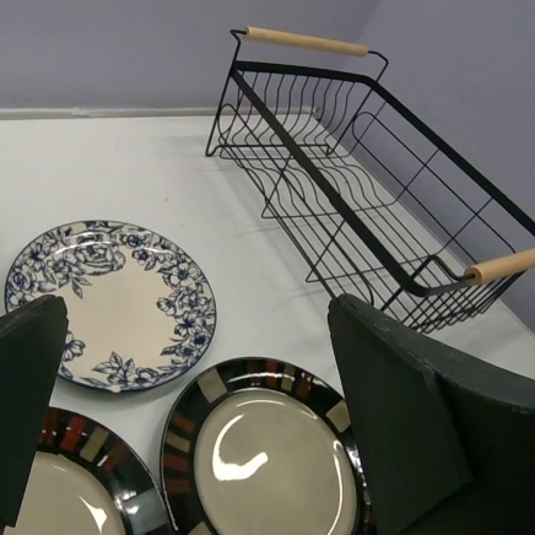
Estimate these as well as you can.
Laterally, the matching plate near (259, 458) lies away from the gripper tips by 1.8 in right.
The matching plate near (259, 458) lies ahead of the gripper tips, along the gripper axis, by 1.9 in.
